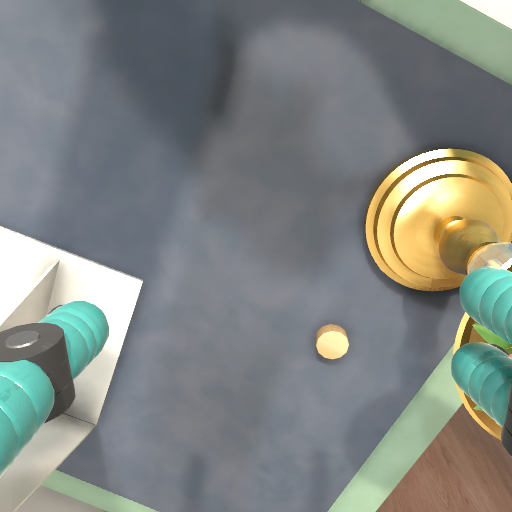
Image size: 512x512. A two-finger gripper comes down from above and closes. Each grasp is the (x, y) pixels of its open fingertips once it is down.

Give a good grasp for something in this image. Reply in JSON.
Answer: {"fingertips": [[305, 343], [358, 334]]}

